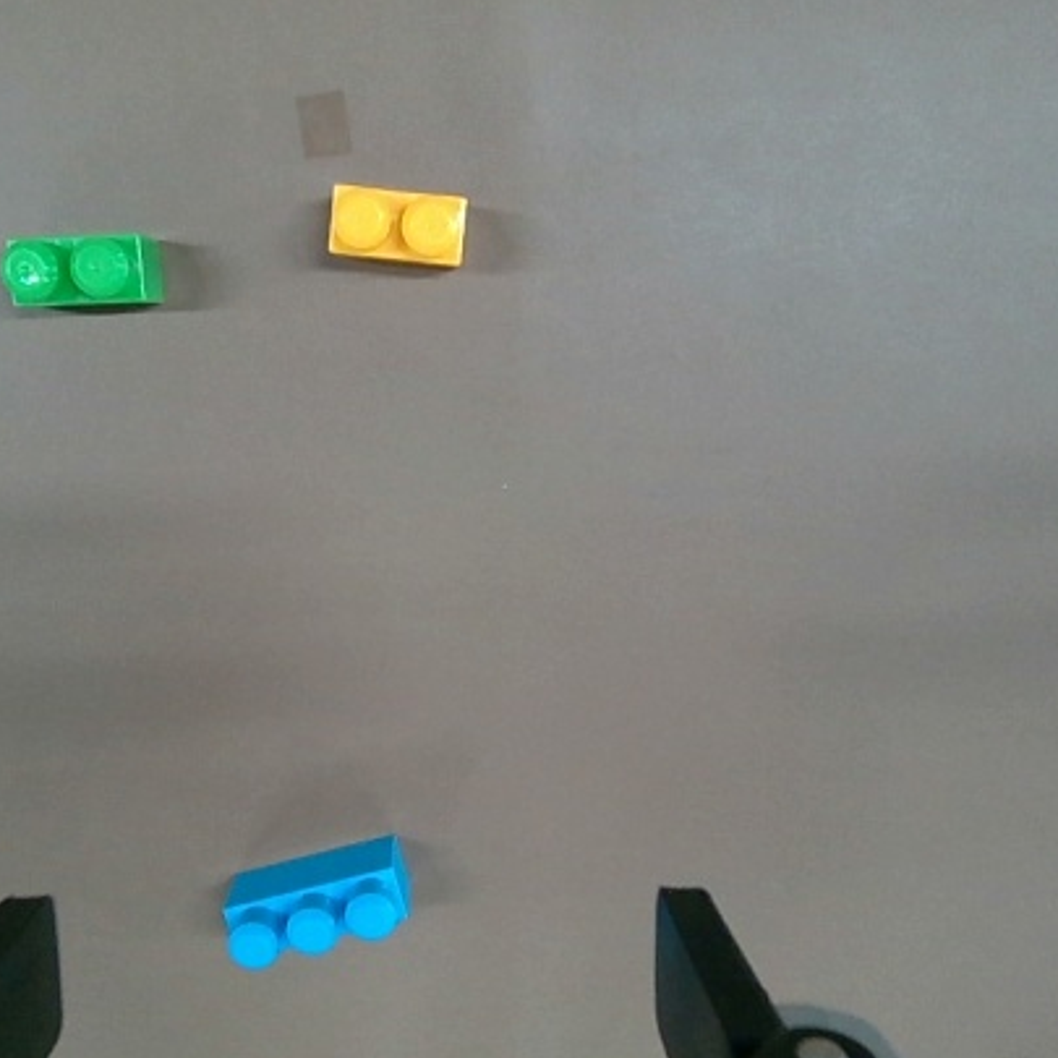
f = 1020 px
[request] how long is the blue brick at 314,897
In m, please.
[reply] My estimate is 0.101 m.
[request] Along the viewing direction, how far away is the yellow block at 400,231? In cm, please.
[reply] 47.0 cm.
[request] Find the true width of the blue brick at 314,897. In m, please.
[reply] Somewhere near 0.054 m.
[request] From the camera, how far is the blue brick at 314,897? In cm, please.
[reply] 53.7 cm or so.
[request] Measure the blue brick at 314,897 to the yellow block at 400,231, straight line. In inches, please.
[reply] It comes to 13.6 in.
